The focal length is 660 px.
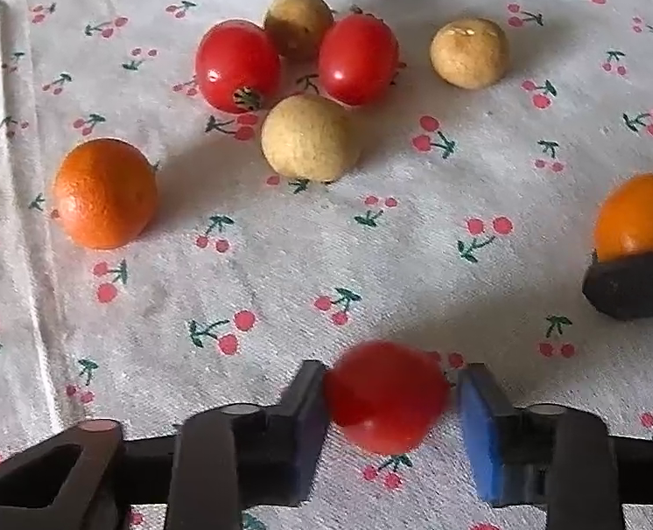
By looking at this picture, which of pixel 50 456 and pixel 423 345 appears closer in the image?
pixel 50 456

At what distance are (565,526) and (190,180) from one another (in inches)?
6.54

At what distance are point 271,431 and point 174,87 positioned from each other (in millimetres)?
157

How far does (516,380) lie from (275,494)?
8.5 cm

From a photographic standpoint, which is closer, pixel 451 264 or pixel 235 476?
pixel 235 476

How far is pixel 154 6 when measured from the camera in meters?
0.255

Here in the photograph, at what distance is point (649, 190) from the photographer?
16.0 cm

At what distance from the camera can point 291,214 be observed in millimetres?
198

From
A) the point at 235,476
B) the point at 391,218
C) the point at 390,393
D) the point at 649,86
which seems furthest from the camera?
the point at 649,86

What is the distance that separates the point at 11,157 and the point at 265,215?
10.1 cm

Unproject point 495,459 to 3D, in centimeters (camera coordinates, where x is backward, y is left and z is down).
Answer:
(-10.4, -2.8, 3.3)

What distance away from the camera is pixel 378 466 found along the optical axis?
6.27 inches

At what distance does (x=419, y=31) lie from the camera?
0.236 metres

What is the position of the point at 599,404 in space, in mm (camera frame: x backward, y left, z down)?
(-162, -72, 38)

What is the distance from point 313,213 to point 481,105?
0.071 metres

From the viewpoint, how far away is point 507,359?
0.559 feet

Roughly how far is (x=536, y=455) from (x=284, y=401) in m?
0.048

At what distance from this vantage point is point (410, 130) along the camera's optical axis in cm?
21.1

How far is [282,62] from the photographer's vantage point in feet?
0.756

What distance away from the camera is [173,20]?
24.9 centimetres

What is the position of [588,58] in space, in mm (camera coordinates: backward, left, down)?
(-223, -98, -78)

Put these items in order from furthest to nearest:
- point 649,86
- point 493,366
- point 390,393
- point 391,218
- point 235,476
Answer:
point 649,86, point 391,218, point 493,366, point 390,393, point 235,476

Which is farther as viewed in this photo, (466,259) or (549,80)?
(549,80)
